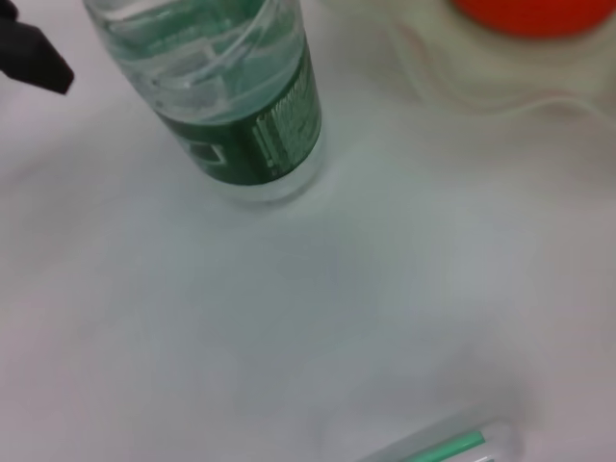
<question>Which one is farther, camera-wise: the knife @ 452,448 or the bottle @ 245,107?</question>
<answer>knife</answer>
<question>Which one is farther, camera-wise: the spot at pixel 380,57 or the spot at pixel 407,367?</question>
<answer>spot at pixel 380,57</answer>
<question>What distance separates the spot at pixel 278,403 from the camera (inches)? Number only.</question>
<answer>9.2</answer>
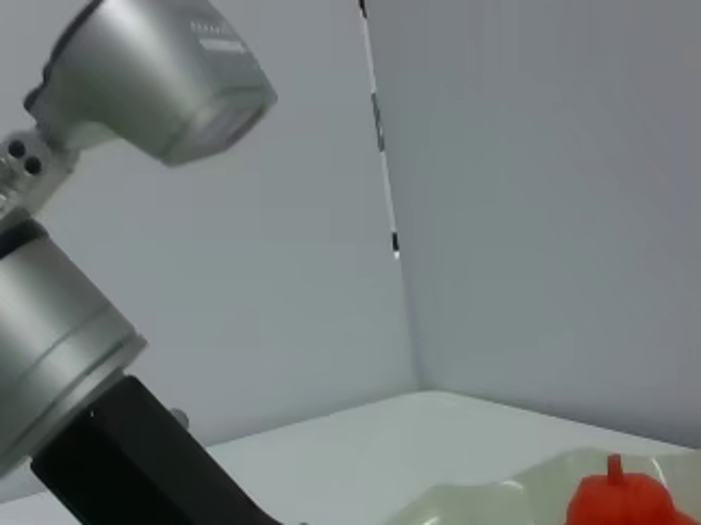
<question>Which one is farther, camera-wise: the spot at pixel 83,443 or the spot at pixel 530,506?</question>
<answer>spot at pixel 530,506</answer>
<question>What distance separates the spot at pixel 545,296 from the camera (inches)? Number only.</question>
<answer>34.1</answer>
